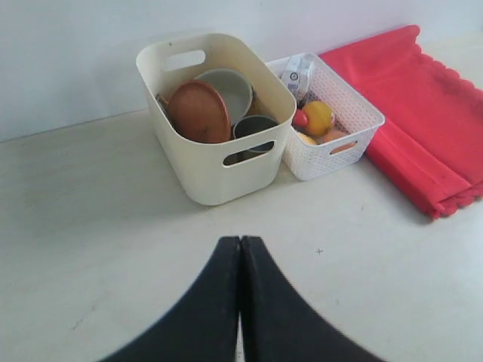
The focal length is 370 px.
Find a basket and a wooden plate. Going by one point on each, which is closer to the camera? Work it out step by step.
Basket: at (167, 64), depth ≈ 62.4 cm
Wooden plate: at (197, 109), depth ≈ 56.1 cm
Compare the depths: 56.1 < 62.4
Closer to the camera: wooden plate
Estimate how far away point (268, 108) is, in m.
0.58
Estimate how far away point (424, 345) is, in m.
0.44
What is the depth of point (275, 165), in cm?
54.7
